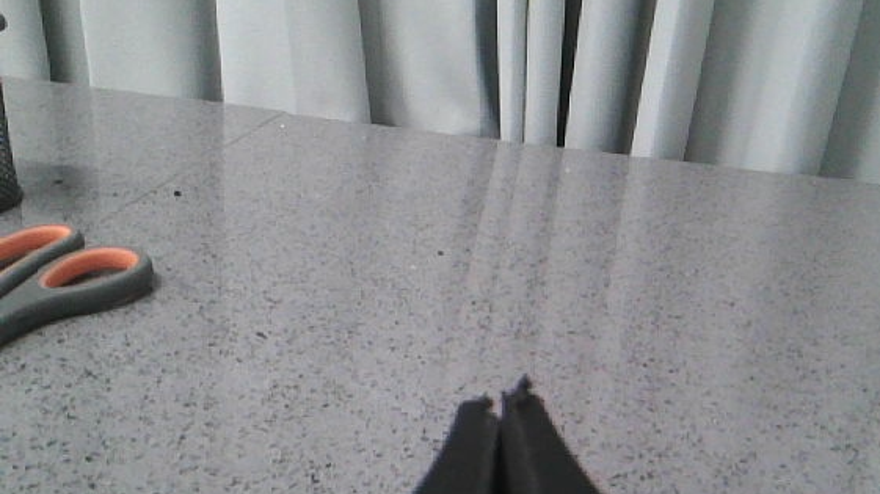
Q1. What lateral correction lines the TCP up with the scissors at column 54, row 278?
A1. 19.4 cm to the left

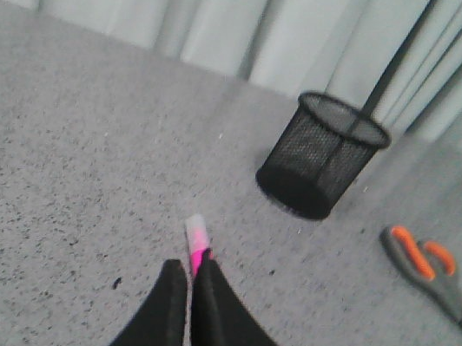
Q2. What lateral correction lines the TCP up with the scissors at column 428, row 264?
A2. 22.4 cm to the right

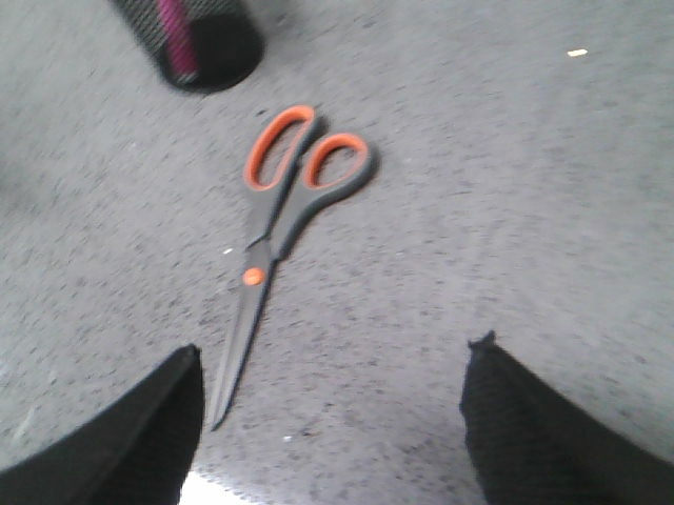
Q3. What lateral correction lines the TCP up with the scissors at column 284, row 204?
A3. 3.0 cm to the left

